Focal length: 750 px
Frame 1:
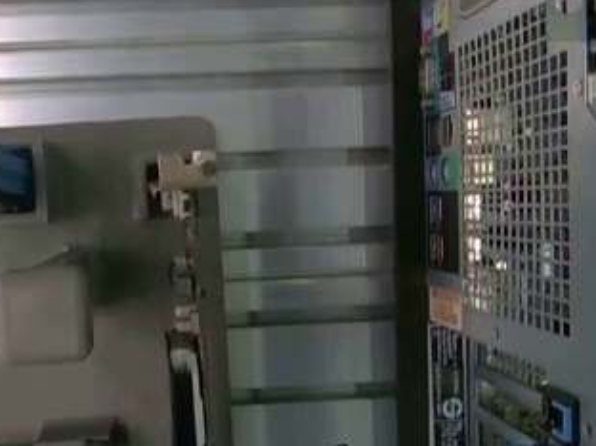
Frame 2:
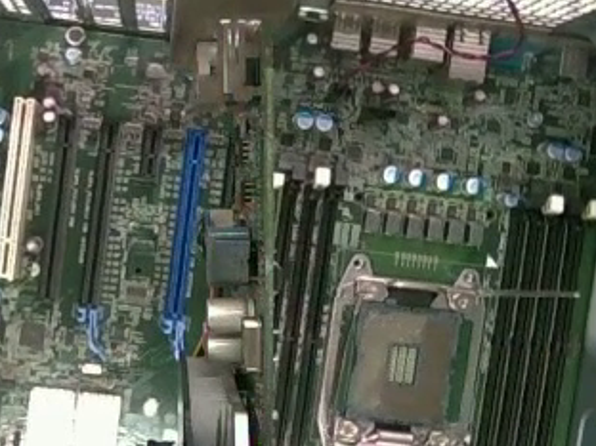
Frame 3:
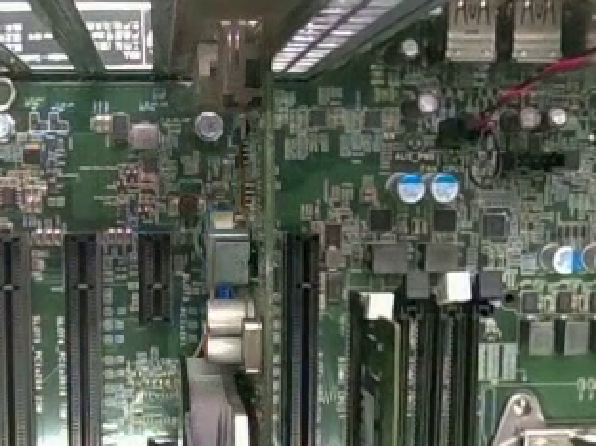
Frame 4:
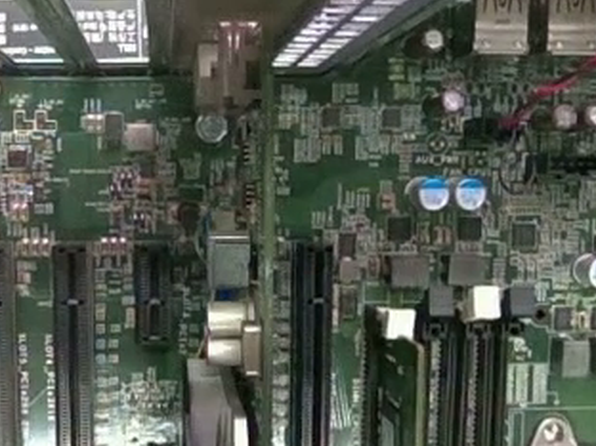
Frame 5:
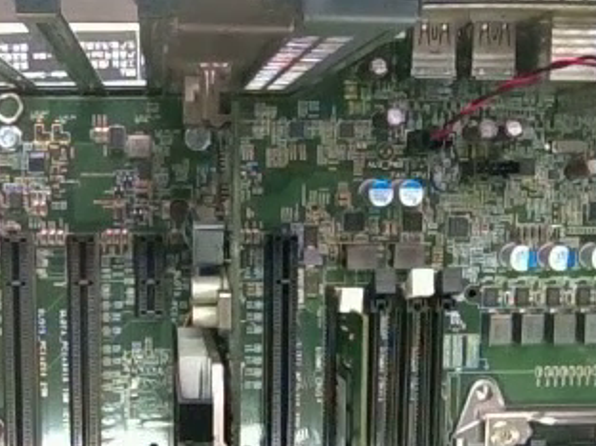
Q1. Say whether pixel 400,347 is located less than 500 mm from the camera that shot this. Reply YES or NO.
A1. YES

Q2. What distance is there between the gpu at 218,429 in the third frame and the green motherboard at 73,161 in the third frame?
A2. It's about 103 mm.

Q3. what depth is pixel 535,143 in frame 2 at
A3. I'd say 392 mm.

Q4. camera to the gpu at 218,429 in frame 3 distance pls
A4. About 131 mm from the camera.

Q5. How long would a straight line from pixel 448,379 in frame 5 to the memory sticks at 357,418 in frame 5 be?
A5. Close to 32 mm.

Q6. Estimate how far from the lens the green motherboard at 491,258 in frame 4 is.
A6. Somewhere near 207 mm.

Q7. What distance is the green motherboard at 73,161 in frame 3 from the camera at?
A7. 204 mm.

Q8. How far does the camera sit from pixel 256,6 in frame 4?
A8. Depth: 117 mm.

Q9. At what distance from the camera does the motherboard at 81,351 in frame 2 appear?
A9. That's 351 mm.

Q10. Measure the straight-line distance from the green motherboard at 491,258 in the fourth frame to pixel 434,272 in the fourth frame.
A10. Around 16 mm, point to point.

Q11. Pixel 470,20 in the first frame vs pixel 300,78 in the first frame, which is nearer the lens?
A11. I'd say pixel 470,20 in the first frame.

